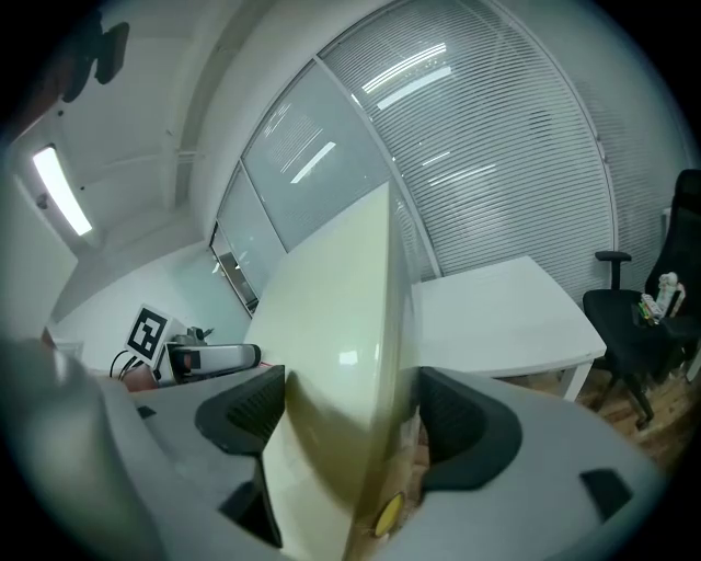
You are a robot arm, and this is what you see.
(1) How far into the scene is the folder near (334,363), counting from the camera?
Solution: ~9.1 centimetres
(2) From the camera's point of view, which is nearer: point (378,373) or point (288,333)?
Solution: point (378,373)
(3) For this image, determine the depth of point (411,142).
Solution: ~62.8 centimetres
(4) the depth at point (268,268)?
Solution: ~155.6 centimetres
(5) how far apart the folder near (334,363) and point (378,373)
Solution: ~2.9 centimetres
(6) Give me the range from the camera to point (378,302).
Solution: ~9.5 centimetres
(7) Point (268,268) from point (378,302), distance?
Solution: ~169.2 centimetres
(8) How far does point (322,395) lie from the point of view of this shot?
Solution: ~8.5 centimetres
